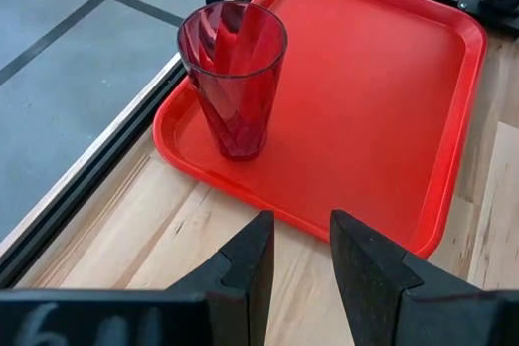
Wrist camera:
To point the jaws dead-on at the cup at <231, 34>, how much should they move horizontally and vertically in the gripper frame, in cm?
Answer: Left by 5.4cm and up by 7.2cm
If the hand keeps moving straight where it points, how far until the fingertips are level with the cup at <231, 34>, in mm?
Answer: 229mm
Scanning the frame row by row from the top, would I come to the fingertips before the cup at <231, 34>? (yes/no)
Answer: No
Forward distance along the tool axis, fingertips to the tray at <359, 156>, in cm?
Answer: 28.9cm
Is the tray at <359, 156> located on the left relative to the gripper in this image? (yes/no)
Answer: No
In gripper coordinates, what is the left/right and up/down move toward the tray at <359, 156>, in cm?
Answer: Right by 9.2cm and down by 6.6cm
